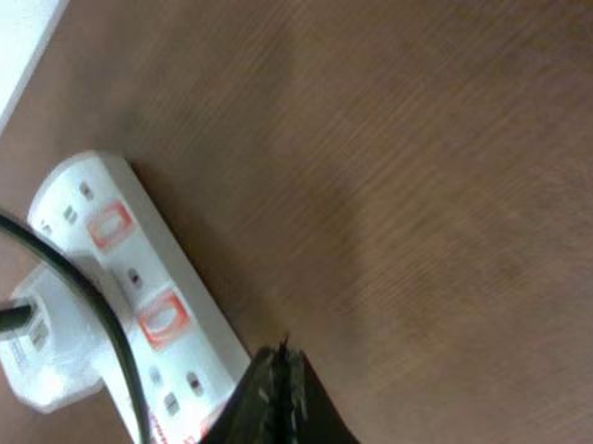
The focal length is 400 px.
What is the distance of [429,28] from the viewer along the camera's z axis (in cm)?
15.3

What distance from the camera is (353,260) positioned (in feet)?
0.549

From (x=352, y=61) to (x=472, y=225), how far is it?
0.270 feet

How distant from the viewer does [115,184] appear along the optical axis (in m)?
0.211

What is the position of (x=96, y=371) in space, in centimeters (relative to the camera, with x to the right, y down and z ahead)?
(-9.5, 7.1, 18.7)

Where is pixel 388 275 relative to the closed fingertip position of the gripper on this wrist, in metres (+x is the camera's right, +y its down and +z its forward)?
(0.039, -0.013, 0.066)

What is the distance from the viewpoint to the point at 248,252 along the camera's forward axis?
192mm

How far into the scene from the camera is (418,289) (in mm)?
155

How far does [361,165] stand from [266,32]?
0.264 feet

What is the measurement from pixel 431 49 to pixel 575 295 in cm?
10.0

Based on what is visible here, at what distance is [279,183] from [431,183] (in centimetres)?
6.6

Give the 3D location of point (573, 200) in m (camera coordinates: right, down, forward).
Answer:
(0.090, -0.007, 0.132)

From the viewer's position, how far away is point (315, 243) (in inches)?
6.92

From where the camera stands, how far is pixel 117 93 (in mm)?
238

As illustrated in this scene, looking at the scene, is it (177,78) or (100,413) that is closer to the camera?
(177,78)

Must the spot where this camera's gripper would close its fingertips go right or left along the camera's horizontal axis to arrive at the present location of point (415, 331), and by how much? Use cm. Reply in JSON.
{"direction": "right", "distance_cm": 4.9}

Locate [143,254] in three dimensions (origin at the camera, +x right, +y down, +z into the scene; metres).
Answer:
(-0.074, 0.016, 0.192)

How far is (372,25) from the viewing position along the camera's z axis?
16.4 cm

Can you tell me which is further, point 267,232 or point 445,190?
point 267,232

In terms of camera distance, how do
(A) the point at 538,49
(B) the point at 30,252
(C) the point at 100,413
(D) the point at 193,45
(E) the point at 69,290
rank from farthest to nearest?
(B) the point at 30,252 > (C) the point at 100,413 > (D) the point at 193,45 > (E) the point at 69,290 > (A) the point at 538,49

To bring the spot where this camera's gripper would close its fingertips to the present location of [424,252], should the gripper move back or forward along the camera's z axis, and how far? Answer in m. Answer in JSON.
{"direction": "forward", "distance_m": 0.060}

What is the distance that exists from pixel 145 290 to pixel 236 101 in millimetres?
100

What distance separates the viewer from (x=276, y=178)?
185 mm

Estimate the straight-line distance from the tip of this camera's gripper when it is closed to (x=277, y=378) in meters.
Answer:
0.016

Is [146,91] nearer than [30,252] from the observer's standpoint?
Yes

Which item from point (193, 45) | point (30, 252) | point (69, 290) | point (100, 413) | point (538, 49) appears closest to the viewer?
point (538, 49)

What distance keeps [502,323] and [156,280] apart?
14.3cm
